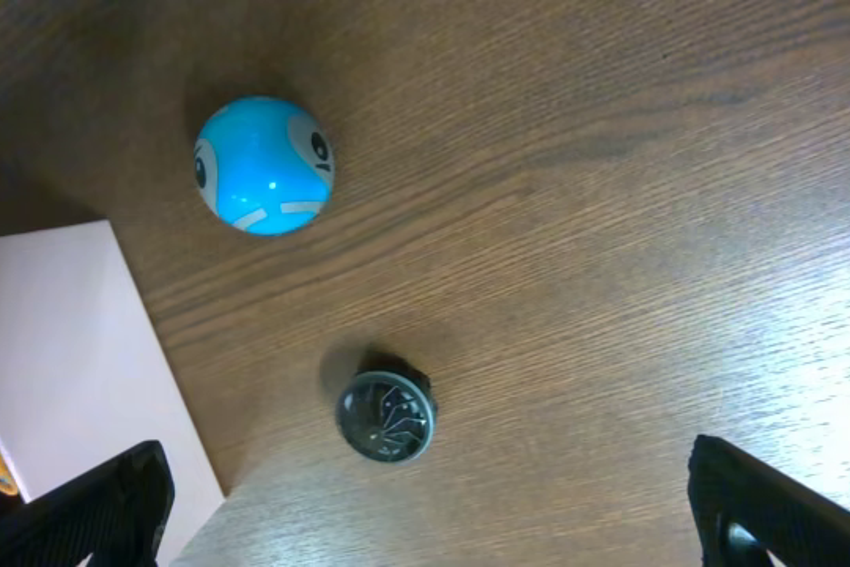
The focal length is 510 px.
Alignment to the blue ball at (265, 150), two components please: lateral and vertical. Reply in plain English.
The move is 6.2cm left and 3.4cm up.
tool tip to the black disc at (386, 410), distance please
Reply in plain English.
Approximately 16.7cm.
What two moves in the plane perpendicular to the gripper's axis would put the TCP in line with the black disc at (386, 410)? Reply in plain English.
It's 1.6cm left and 9.5cm down.
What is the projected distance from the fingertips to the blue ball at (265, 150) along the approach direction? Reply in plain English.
That'd be 13.7cm.
